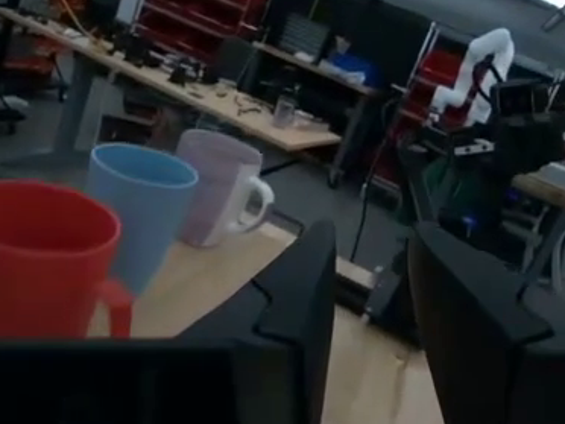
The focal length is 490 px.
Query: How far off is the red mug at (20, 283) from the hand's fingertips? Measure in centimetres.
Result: around 21.5 centimetres
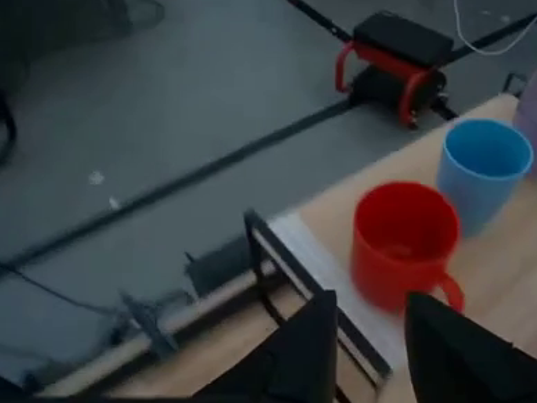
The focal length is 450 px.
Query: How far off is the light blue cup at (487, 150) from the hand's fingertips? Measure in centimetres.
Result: around 36.6 centimetres
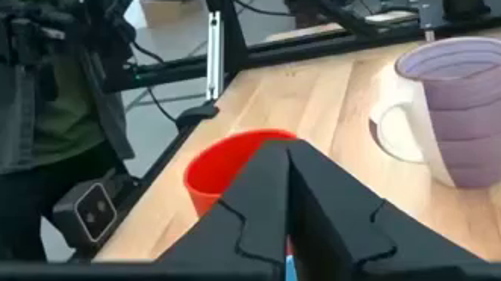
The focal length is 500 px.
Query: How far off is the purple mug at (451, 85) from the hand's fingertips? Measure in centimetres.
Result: around 27.4 centimetres
